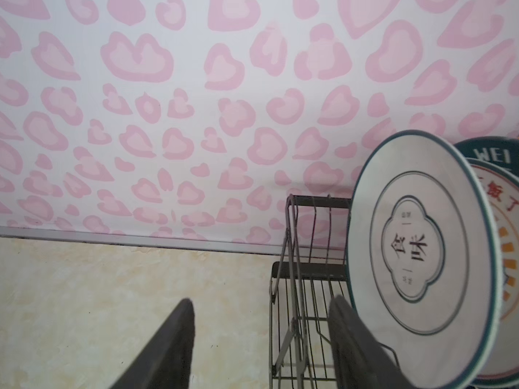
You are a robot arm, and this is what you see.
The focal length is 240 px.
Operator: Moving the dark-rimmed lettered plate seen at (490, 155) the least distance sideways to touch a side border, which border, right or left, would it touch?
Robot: right
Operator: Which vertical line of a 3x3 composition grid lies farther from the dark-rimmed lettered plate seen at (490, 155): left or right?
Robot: left
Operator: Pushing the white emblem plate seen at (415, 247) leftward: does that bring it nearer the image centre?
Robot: yes
